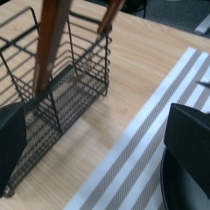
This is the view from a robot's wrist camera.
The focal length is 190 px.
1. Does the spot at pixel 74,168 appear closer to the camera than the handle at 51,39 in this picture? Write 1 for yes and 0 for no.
0
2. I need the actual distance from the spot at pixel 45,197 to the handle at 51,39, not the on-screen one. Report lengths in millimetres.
The distance is about 193 mm.
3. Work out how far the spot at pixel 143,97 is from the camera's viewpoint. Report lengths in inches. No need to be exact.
About 13 in from the camera.
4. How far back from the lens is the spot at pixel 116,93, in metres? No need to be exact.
Roughly 0.32 m.
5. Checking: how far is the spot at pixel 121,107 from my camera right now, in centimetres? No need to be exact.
31 cm from the camera.
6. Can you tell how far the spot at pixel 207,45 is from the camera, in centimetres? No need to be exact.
It's about 40 cm away.
